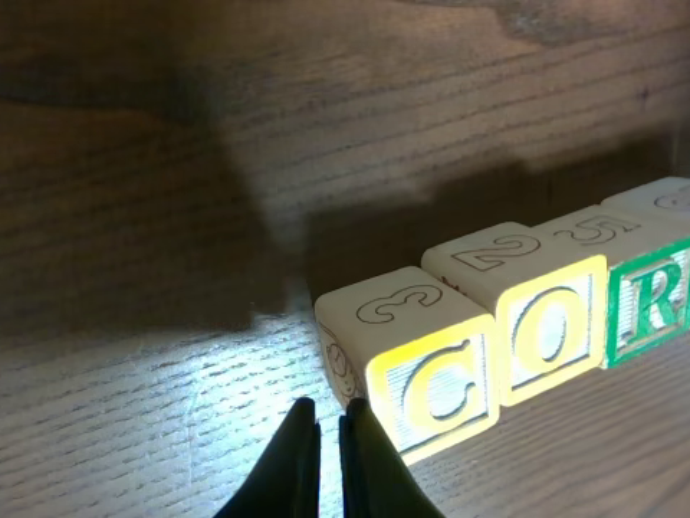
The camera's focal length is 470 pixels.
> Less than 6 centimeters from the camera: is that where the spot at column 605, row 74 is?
No
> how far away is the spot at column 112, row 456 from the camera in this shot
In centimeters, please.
10.5
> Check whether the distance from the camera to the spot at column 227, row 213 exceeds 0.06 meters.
Yes
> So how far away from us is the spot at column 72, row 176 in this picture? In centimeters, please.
8.5
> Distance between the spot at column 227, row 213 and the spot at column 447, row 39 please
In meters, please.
0.063
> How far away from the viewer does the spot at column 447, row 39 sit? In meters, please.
0.106
